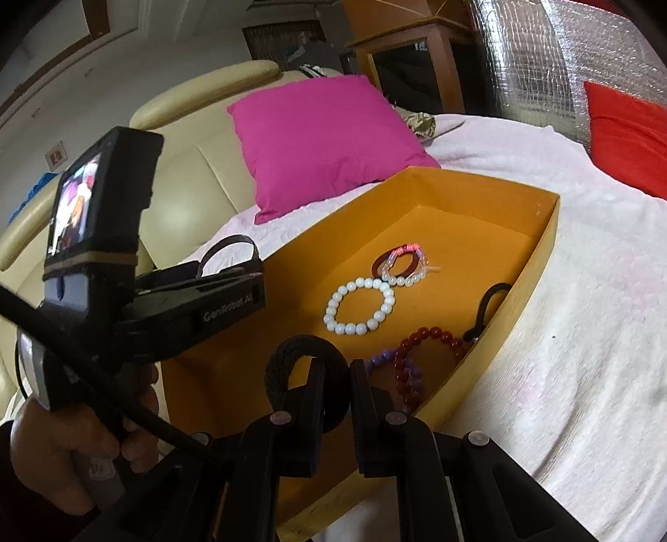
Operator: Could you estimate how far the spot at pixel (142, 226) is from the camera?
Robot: 540 millimetres.
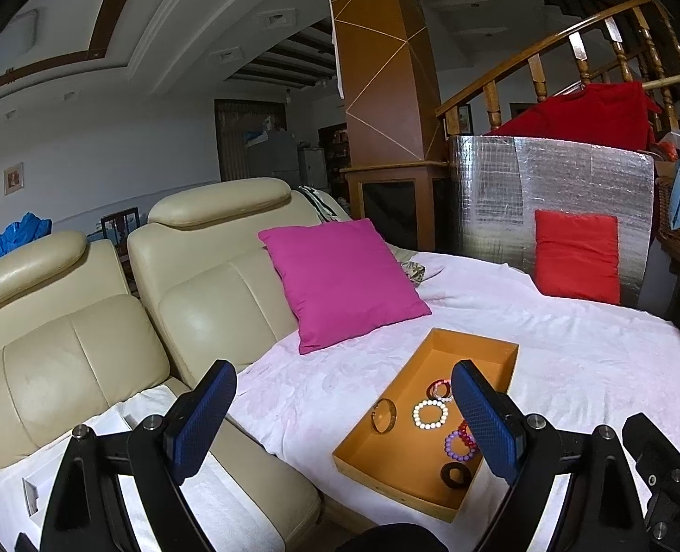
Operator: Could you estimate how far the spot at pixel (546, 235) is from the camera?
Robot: 951 millimetres.
